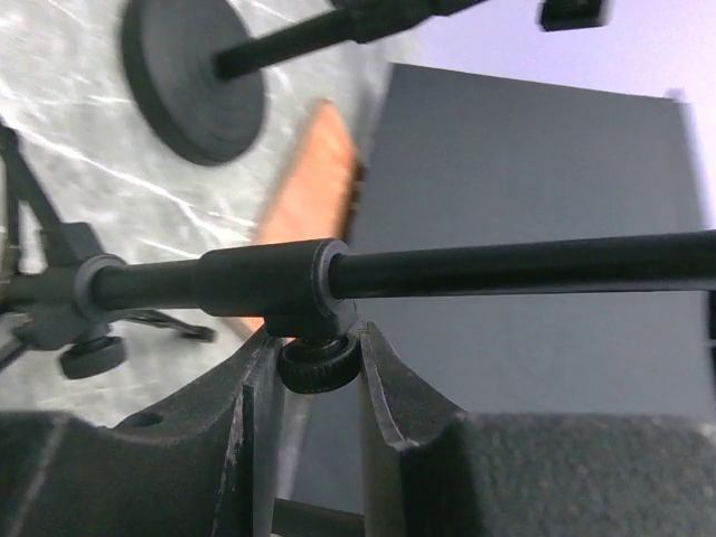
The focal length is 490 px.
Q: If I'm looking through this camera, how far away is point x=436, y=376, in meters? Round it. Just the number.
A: 0.34
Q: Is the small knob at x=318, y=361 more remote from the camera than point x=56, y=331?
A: No.
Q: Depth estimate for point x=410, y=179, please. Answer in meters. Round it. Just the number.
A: 0.43
